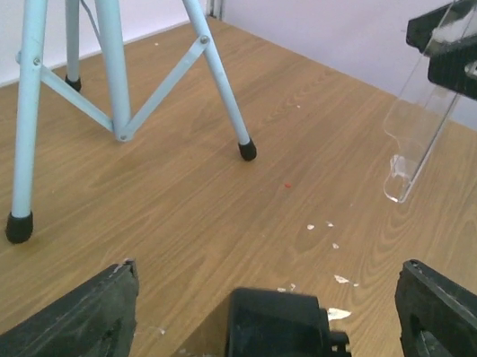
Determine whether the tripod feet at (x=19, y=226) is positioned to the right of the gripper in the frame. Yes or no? No.
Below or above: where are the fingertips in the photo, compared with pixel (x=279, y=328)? Above.
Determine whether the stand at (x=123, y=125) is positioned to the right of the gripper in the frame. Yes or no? No.
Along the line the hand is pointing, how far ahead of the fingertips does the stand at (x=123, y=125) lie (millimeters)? Around 282 mm.
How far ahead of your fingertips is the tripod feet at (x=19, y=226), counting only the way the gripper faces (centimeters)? Around 16.8 cm.
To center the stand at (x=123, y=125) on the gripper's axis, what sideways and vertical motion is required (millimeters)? 149 mm left, 58 mm down.
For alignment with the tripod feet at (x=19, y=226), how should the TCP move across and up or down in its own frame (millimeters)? 205 mm left, 106 mm down.
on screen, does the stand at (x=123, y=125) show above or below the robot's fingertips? Above.
